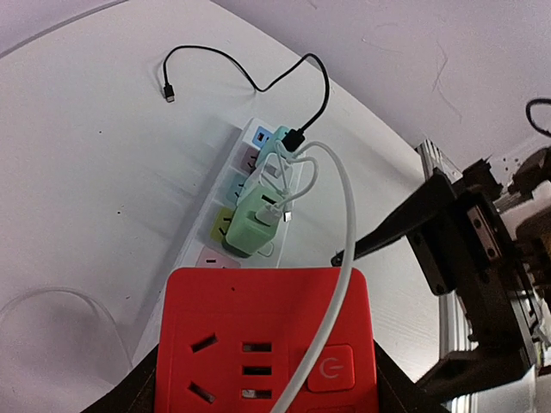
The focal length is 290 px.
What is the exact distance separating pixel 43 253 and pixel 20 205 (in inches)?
1.89

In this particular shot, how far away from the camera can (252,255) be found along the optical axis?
239 millimetres

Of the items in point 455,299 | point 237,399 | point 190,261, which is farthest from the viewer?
point 455,299

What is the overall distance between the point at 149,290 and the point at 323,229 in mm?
210

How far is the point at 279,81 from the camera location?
0.475m

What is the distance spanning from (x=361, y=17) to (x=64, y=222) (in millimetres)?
633

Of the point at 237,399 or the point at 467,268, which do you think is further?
the point at 467,268

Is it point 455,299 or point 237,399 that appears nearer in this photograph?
point 237,399

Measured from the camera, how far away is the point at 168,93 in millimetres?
319

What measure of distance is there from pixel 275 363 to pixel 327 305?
2.1cm

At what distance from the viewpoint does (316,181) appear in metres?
0.381

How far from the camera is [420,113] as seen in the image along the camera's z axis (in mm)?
635

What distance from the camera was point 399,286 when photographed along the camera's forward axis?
0.366 metres

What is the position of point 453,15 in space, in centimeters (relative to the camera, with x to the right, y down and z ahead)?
(39.4, -39.4, 44.6)

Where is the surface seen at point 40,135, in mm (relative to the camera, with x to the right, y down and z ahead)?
(-214, -62, 216)

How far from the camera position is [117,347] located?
17.5 cm

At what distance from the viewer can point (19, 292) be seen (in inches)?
6.00

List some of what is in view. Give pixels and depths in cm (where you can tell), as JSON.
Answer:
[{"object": "socket", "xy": [219, 185], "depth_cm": 25.9}, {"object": "black cable", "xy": [320, 64]}, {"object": "white cord", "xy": [345, 258]}, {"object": "plug", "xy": [254, 222], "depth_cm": 20.0}]
